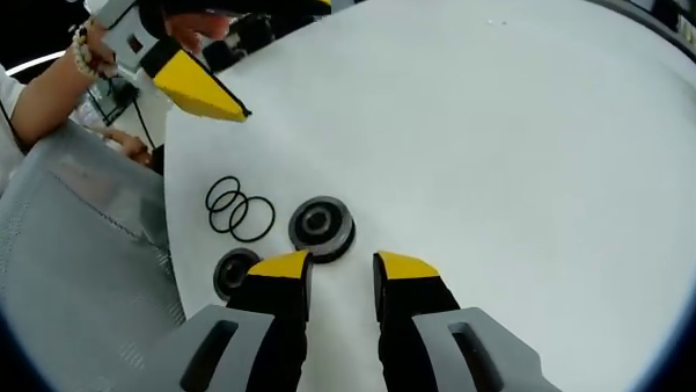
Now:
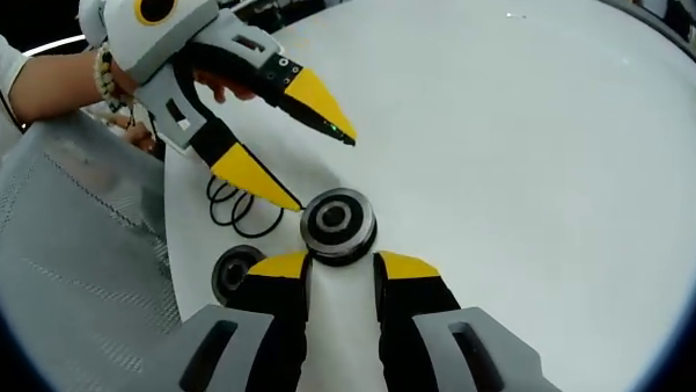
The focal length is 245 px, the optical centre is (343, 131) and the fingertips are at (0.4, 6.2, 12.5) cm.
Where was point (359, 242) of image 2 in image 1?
[339, 242]
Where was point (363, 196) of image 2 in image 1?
[342, 204]
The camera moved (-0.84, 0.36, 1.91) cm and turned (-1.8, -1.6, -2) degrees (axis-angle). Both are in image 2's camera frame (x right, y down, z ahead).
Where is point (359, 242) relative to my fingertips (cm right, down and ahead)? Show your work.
Match in image 1: (339, 242)
Lens distortion: too large to triangulate
Estimated depth ≈ 11.5 cm
Right of the camera ≈ 0.8 cm
Down from the camera ≈ 5.6 cm
From the fingertips = (right, down, depth) − fingertips = (0.8, 5.6, 11.5) − (0.4, 6.2, 12.5) = (0.4, -0.6, -1.0) cm
If I closed now, would that point be between the fingertips? yes
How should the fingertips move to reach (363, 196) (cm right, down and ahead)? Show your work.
Match in image 1: (342, 204)
Lens distortion: too large to triangulate
Estimated depth ≈ 13.1 cm
Right of the camera = (x − centre x) × depth ÷ focal length = (363 − 343) × 13.1 ÷ 245 = 1.1 cm
Down from the camera = (y − centre y) × depth ÷ focal length = (196 − 131) × 13.1 ÷ 245 = 3.5 cm
From the fingertips = (right, down, depth) − fingertips = (1.1, 3.5, 13.1) − (0.4, 6.2, 12.5) = (0.7, -2.7, 0.6) cm
If I closed now, would that point be between the fingertips? no
